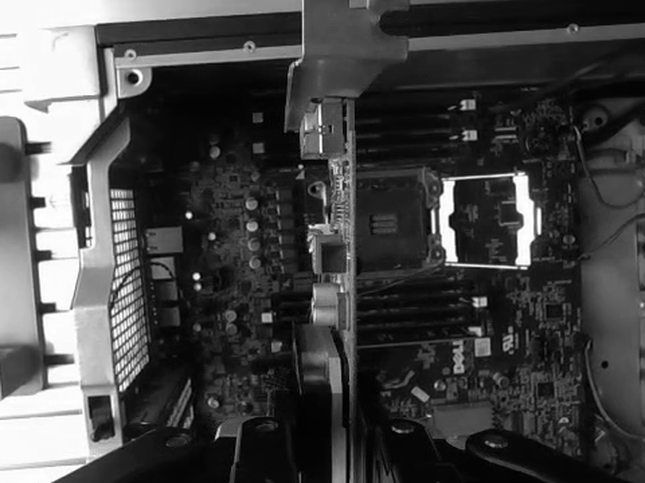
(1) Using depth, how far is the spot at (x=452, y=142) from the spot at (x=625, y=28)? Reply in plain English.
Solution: The straight-line distance between the spot at (x=452, y=142) and the spot at (x=625, y=28) is 15.1cm.
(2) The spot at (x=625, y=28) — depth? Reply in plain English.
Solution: Relative to the camera, the spot at (x=625, y=28) sits at a depth of 23.1cm.
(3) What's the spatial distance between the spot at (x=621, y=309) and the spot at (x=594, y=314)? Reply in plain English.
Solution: The spot at (x=594, y=314) lies at a distance from the spot at (x=621, y=309) of about 2.2cm.
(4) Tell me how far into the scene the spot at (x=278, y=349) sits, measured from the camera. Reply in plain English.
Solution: The scene depth at the spot at (x=278, y=349) is 36.0cm.
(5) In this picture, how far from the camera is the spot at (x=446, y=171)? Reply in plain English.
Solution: The camera sees the spot at (x=446, y=171) at a depth of 37.8cm.
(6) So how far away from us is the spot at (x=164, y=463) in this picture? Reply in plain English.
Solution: The range from the camera to the spot at (x=164, y=463) is 9.1cm.
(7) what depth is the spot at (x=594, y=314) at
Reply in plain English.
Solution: From the viewpoint of this photo, the spot at (x=594, y=314) is 41.1cm away.
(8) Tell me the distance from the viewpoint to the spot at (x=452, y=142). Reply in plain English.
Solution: The spot at (x=452, y=142) has a depth from the camera of 37.4cm.
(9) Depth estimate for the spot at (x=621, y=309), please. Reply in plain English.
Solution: The camera sees the spot at (x=621, y=309) at a depth of 41.4cm.
